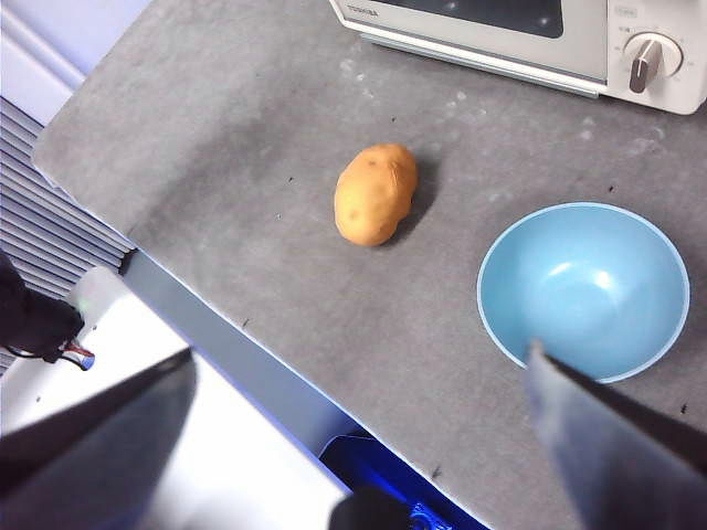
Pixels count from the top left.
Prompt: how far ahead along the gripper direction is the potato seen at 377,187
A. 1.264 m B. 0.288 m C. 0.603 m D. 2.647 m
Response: B. 0.288 m

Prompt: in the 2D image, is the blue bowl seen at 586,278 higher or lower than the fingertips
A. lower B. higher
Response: B. higher

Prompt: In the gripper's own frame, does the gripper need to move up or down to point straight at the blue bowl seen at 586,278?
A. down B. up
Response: A. down

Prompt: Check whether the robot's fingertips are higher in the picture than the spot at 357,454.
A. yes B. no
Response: A. yes

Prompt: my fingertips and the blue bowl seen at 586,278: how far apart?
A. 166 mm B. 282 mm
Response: B. 282 mm

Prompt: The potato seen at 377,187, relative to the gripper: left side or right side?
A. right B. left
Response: A. right

